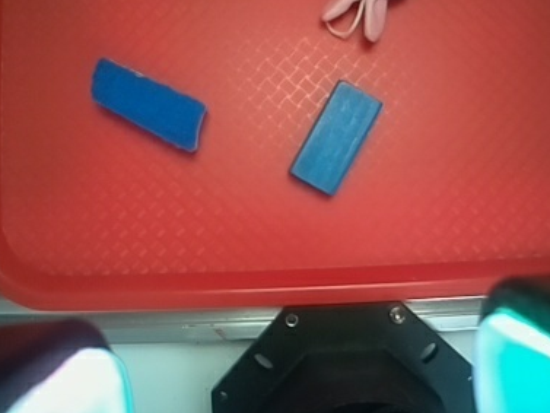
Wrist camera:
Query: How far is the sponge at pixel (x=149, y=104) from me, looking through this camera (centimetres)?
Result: 27.7 cm
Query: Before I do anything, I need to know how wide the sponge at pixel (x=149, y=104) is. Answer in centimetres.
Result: 2.9 cm
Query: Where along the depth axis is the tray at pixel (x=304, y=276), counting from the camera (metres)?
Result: 0.275 m
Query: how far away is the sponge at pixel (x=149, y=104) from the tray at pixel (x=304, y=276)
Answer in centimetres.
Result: 13.3 cm
